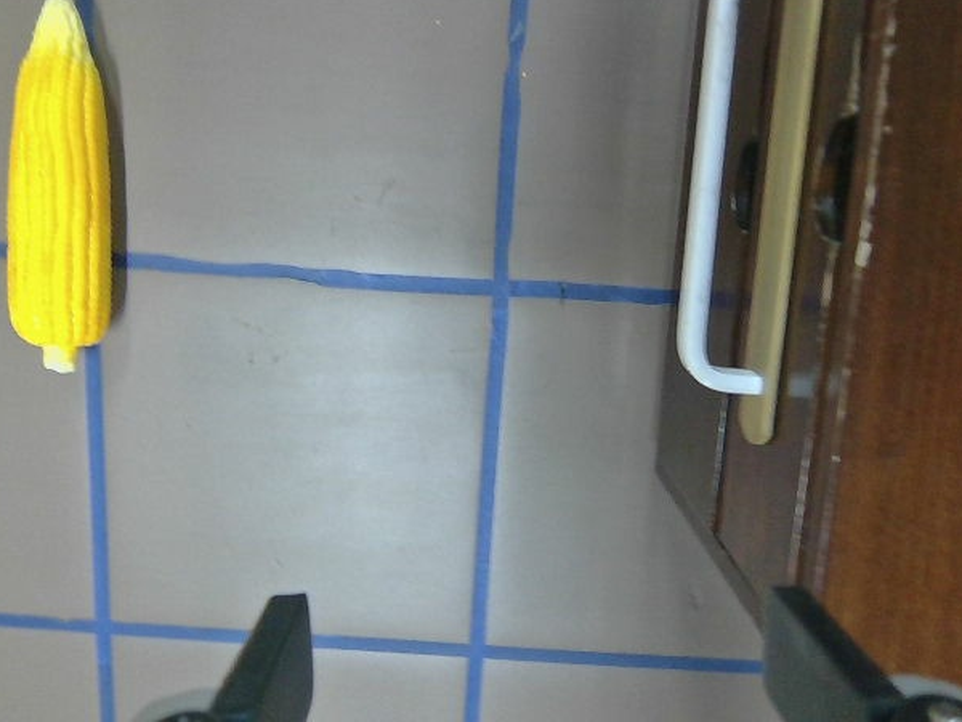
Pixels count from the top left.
If the corn were mistakenly moved to exactly where the white handle is, would it shift to the left or right?
(1) left
(2) right
Answer:
2
First claim: the corn is closer to the camera than the white handle. Second claim: the white handle is closer to the camera than the corn. Which should be rejected, the second claim or the first claim?
(1) the first claim
(2) the second claim
Answer:
1
If a ripple spread out evenly in all directions from the camera, which object would it pass first, the corn or the white handle?
(1) the corn
(2) the white handle
Answer:
2
Which way does the white handle slide in the picture if it's pulled away from the corn, left or right?
(1) left
(2) right
Answer:
2
